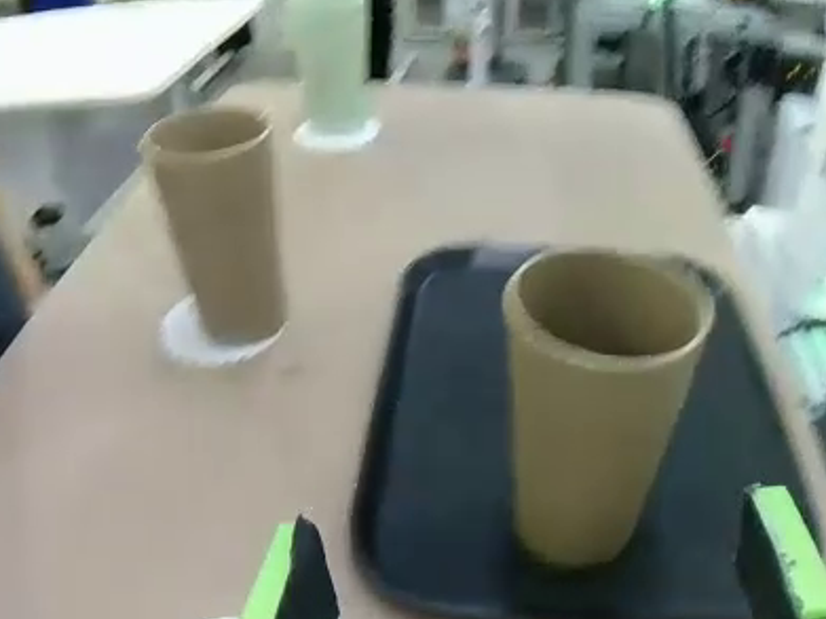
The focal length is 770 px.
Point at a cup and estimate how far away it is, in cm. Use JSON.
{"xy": [605, 328], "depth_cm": 37.2}
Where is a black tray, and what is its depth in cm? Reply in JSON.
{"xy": [436, 550], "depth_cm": 40.0}
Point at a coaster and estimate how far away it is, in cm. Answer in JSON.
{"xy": [189, 345], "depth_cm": 53.4}
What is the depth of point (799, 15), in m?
2.256
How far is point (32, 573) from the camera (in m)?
0.364
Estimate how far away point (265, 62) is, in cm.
367.8
